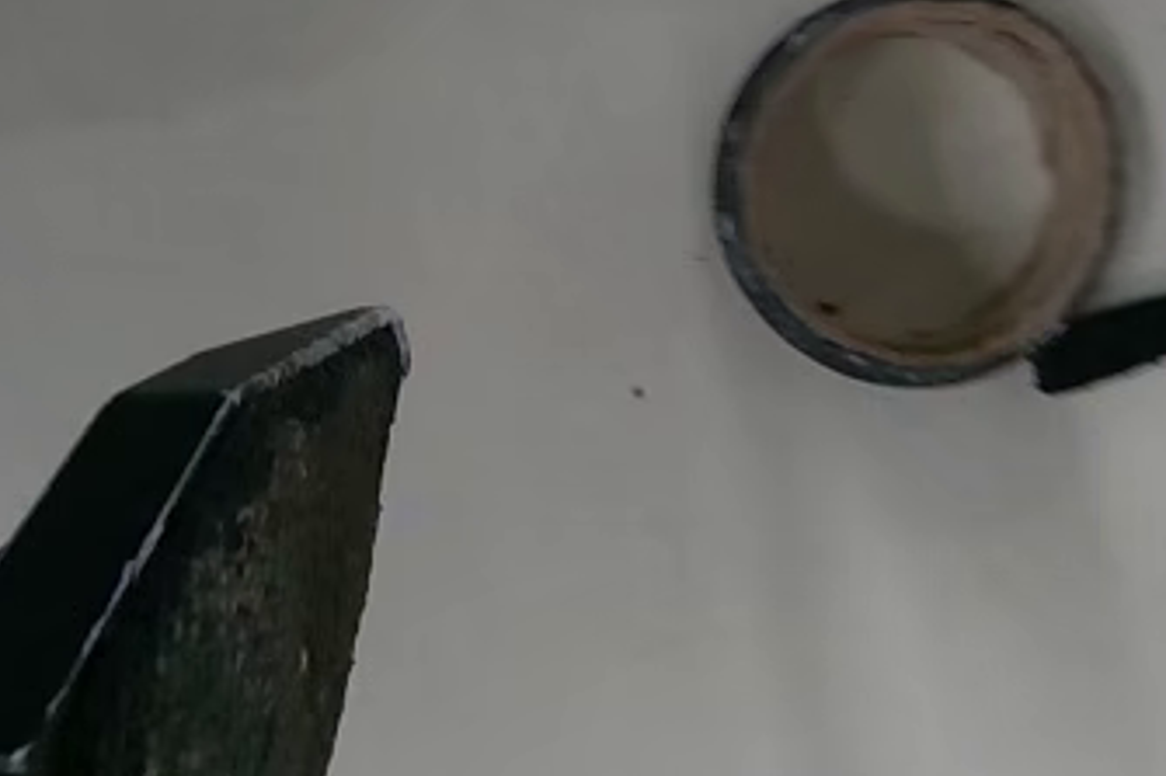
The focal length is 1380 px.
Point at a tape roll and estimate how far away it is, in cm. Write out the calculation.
Location: (774, 214)
Endpoints: (715, 186), (1119, 186)
Span in pixels = 1119 - 715 = 404 px
True span ~ 4.6 cm
Distance = focal length * true span / span in pixels = 1380 * 4.6 / 404 = 15.7 cm
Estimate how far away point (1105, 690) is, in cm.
15.9
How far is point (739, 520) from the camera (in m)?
0.154
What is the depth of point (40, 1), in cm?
14.5
